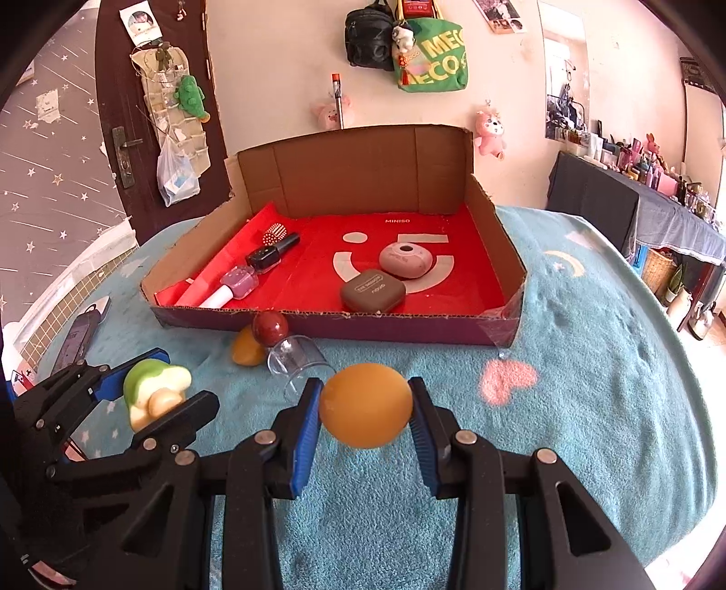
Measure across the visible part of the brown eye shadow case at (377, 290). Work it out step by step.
Physical span ~ 5.1 cm
Edges: (349, 308), (396, 278)
Apparent span = sqrt((396 - 349)**2 + (308 - 278)**2) = 56 px
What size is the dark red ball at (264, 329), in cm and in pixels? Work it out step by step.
Physical span ~ 2.5 cm
Edges: (254, 337), (284, 316)
Apparent span = sqrt((284 - 254)**2 + (337 - 316)**2) = 37 px
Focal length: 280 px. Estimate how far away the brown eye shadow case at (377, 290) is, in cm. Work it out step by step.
Distance = focal length * physical span / apparent span = 280 * 5.1 / 56 = 25.5 cm
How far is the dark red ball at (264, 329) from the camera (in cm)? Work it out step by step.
Distance = focal length * physical span / apparent span = 280 * 2.5 / 37 = 18.9 cm
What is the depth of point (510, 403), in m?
0.165
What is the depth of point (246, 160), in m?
0.368
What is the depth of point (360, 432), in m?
0.098
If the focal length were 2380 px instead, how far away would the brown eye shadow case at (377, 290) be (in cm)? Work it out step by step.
Distance = focal length * physical span / apparent span = 2380 * 5.1 / 56 = 216.8 cm
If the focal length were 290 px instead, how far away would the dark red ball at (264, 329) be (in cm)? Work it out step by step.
Distance = focal length * physical span / apparent span = 290 * 2.5 / 37 = 19.6 cm
